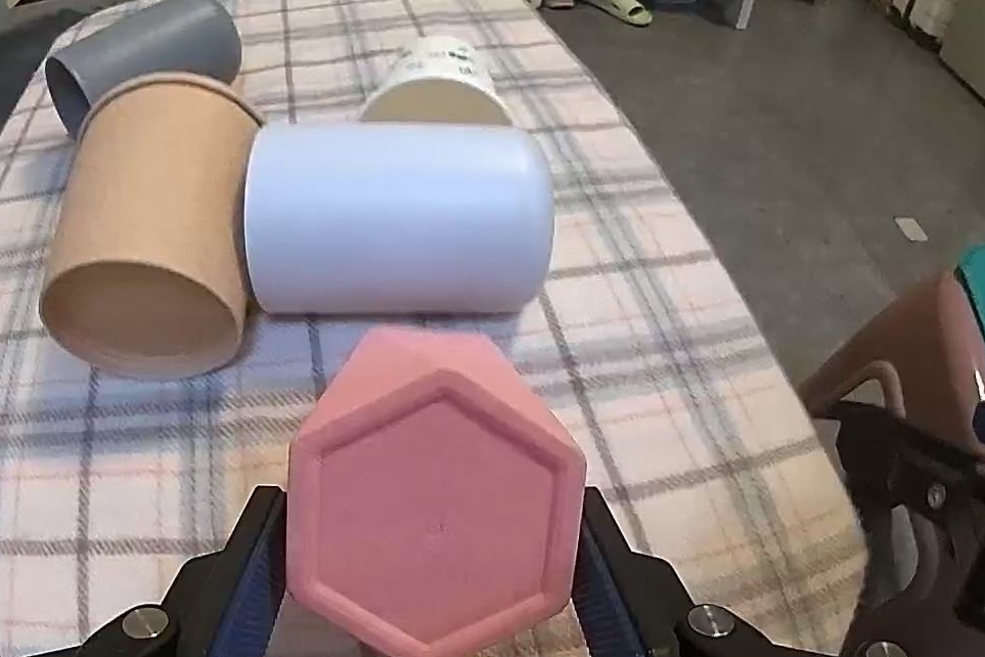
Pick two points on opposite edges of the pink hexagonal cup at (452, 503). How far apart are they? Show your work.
Actual span ≈ 4.7 cm
Endpoints: (286, 485), (581, 517)
Apparent span = √((581 - 286)² + (517 - 485)²) = 297 px
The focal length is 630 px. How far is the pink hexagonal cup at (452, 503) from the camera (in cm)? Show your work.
Depth = focal length × actual span / apparent span = 630 × 4.7 / 297 = 10.0 cm
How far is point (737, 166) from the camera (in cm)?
114.6
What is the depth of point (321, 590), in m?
0.094
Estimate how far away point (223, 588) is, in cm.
8.1
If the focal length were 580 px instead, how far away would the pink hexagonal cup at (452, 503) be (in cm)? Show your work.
Depth = focal length × actual span / apparent span = 580 × 4.7 / 297 = 9.2 cm
